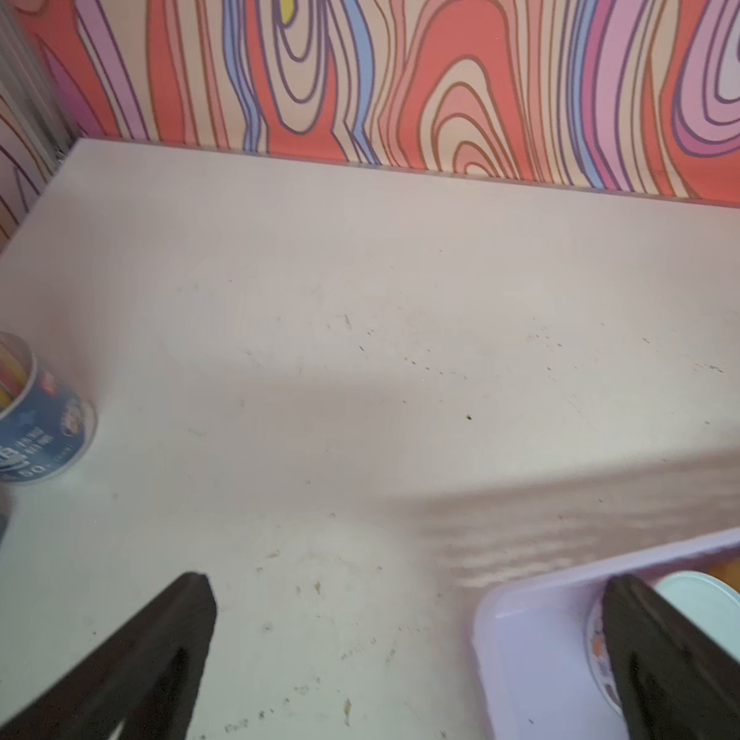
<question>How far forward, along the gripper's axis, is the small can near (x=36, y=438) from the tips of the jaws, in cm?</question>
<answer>14.1 cm in the pointing direction.</answer>
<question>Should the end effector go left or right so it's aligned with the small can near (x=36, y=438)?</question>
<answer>I'd say left.</answer>
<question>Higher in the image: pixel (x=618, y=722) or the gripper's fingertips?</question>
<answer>In the image, the gripper's fingertips appear higher than pixel (x=618, y=722).</answer>
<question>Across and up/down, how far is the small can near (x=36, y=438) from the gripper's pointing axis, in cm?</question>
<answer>Move 22.3 cm to the left and 6.2 cm down.</answer>
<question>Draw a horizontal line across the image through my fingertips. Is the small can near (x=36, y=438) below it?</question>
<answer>No.</answer>
